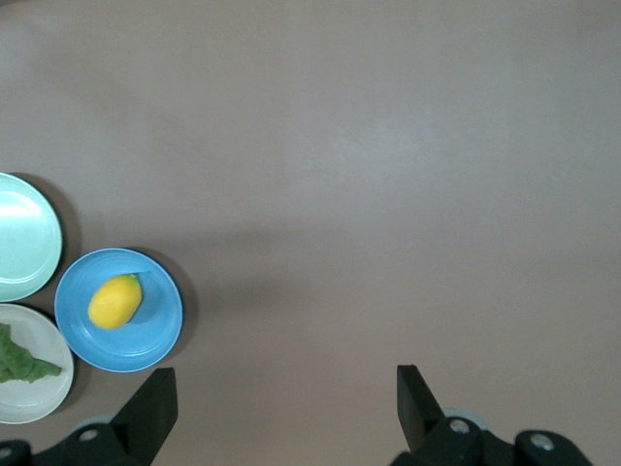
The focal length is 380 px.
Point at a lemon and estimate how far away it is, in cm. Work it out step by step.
Location: (114, 300)
Edge pixels: (95, 323), (138, 280)
Size in pixels = √((138 - 95)² + (323 - 280)²) = 61 px
True size ≈ 8.3 cm
Distance = focal length × true size / size in pixels = 380 × 8.3 / 61 = 51.7 cm
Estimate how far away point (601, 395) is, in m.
0.59
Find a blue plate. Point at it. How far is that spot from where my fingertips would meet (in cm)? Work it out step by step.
Where the fingertips would meet: pixel (288, 371), depth ≈ 16.4 cm
Blue plate: pixel (155, 330), depth ≈ 58.9 cm
Forward = object depth - fingertip depth = 58.9 - 16.4 = 42.5 cm
Right of the fingertips ≈ -23.7 cm
Down from the fingertips ≈ 9.2 cm
Distance = √(forward² + right² + down²) = √(42.5² + (-23.7)² + 9.2²) = 49.5 cm
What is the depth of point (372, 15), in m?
0.53
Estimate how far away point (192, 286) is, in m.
0.59
